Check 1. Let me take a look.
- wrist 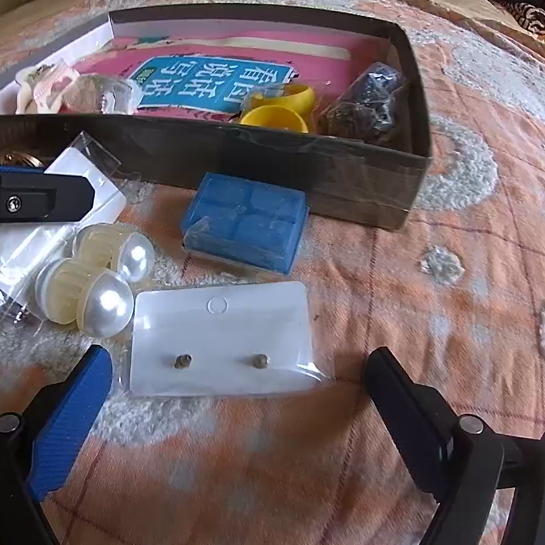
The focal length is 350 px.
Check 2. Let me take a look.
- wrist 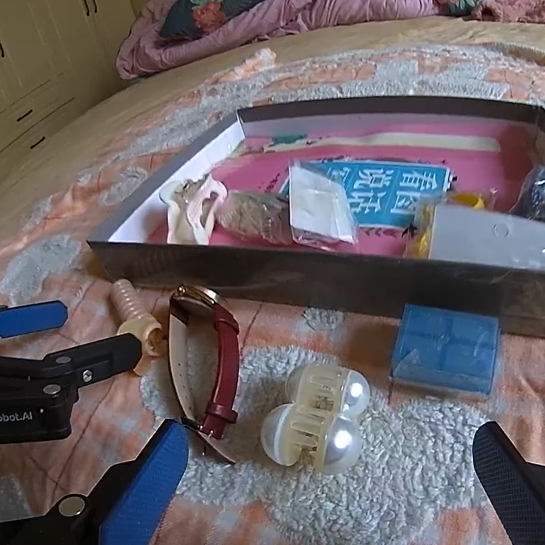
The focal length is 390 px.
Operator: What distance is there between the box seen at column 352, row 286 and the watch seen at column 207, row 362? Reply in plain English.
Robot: That's roughly 8.3 centimeters.
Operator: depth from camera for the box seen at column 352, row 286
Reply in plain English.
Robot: Somewhere near 17.7 centimeters.
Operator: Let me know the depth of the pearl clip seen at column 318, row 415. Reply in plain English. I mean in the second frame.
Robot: That's 13.7 centimeters.
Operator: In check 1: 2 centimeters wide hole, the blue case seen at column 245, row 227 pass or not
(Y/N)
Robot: N
